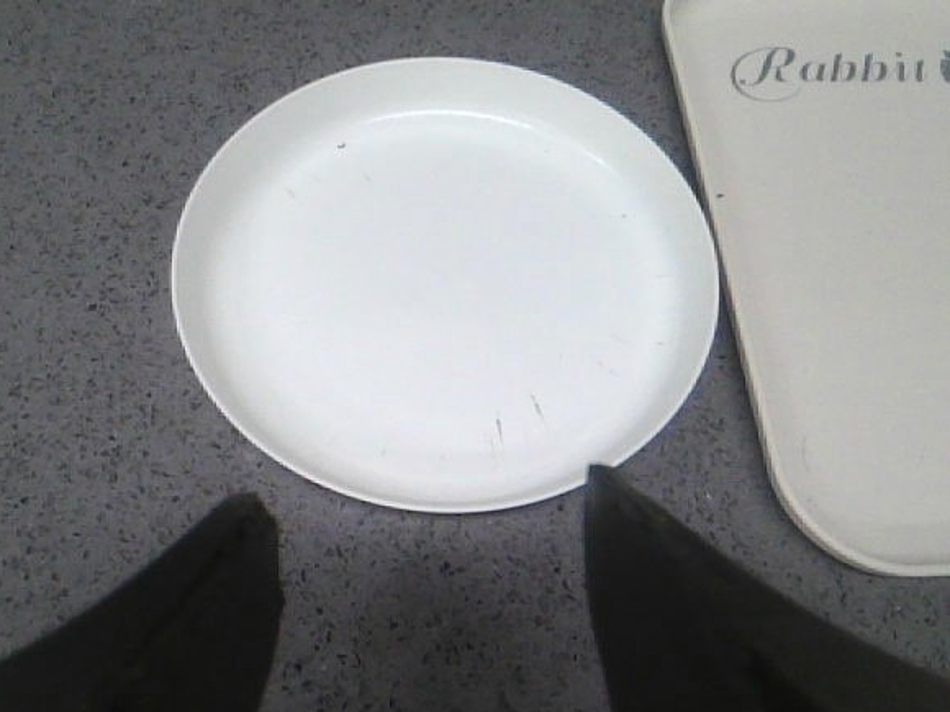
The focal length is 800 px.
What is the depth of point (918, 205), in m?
0.307
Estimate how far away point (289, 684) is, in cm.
22.5
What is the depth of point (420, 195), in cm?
30.9
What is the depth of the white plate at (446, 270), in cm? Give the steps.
Actual size ≈ 18.2 cm
Edges: (172, 285), (716, 285)
Size in the image = 716 − 172 = 544 px
Distance from the camera = focal length × actual size ÷ size in the image = 800 × 18.2 ÷ 544 = 26.8 cm
